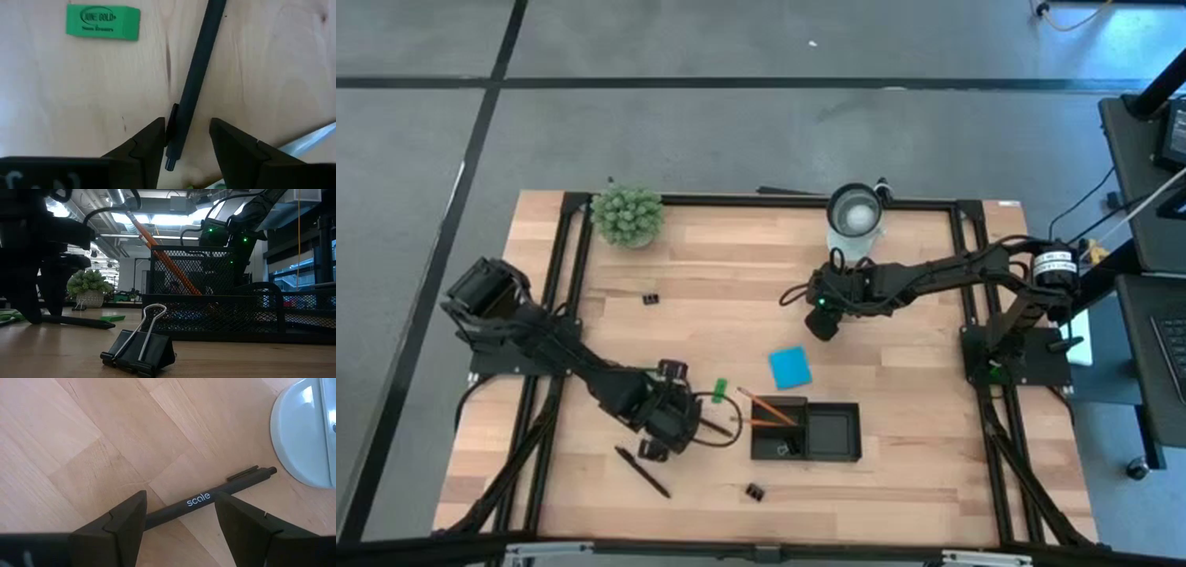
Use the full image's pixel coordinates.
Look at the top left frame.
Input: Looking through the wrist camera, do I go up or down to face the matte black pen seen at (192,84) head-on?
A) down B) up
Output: B) up
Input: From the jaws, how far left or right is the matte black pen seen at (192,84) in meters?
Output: 0.003m to the right
